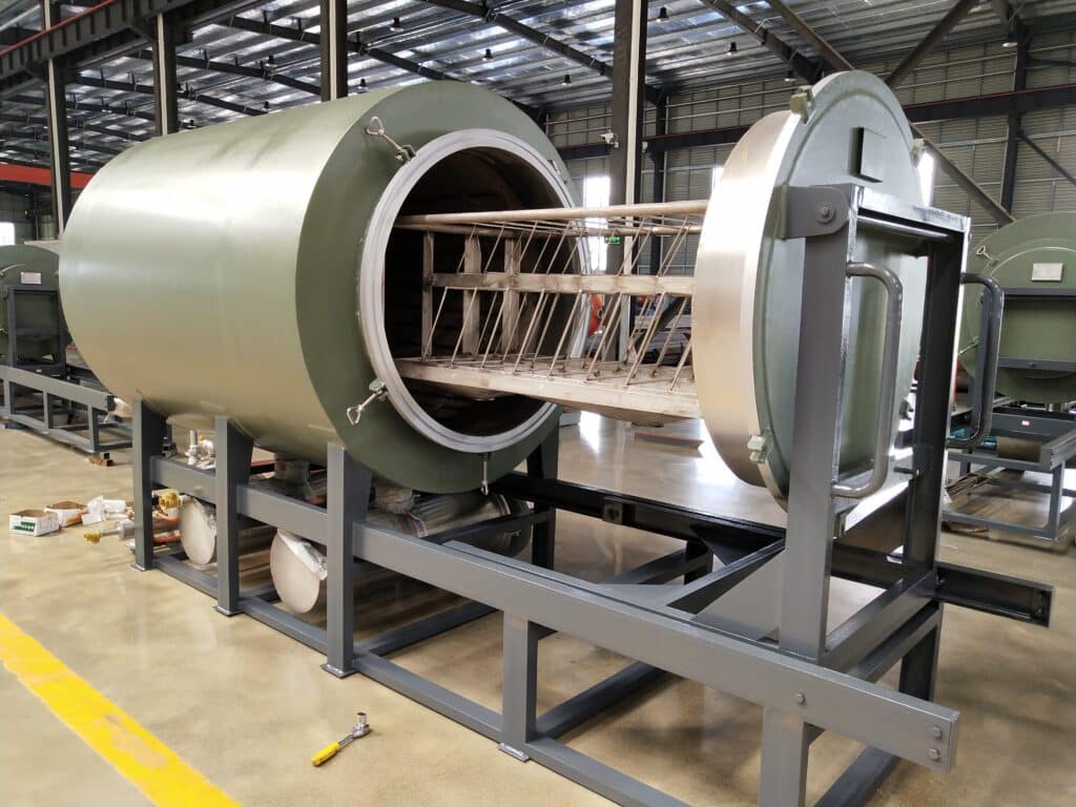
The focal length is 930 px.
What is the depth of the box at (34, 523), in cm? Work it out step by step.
Endpoints: (9, 523), (60, 523)
True span ≈ 28.3 cm
Apparent span = 60 − 9 = 51 px
Distance from the camera = focal length × true span / apparent span = 930 × 28.3 / 51 = 516.1 cm
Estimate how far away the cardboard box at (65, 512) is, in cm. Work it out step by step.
Endpoints: (45, 508), (85, 509)
True span ≈ 23.3 cm
Apparent span = √((85 − 45)² + (509 − 508)²) = 40 px
Distance from the camera = focal length × true span / apparent span = 930 × 23.3 / 40 = 541.7 cm
